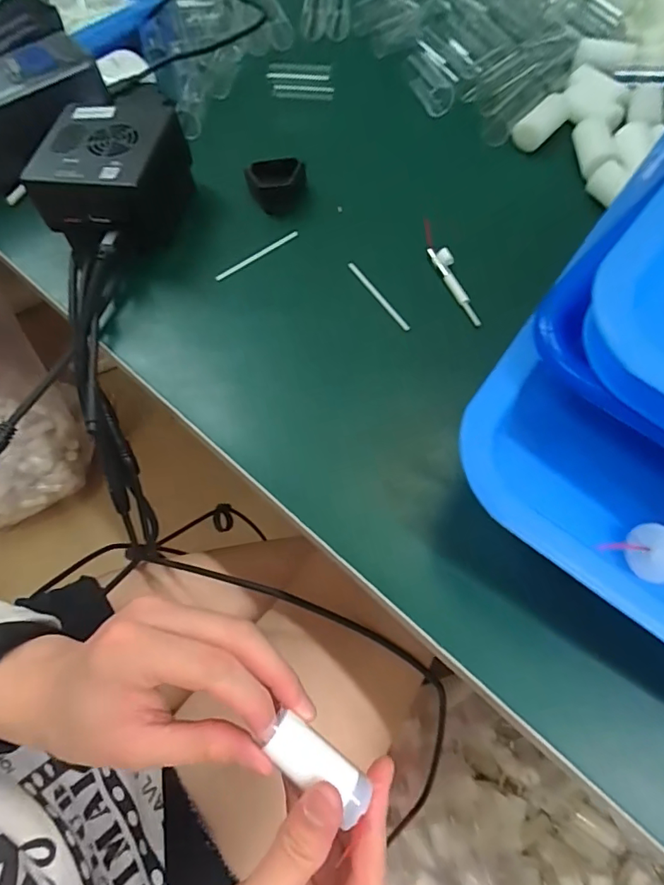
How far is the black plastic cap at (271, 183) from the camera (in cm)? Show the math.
Endpoints: (244, 178), (306, 178)
True span ≈ 4.1 cm
Span in the image = 306 - 244 = 62 px
Focal length ≈ 500 px
Distance = focal length · true span / span in the image = 500 · 4.1 / 62 = 33.1 cm
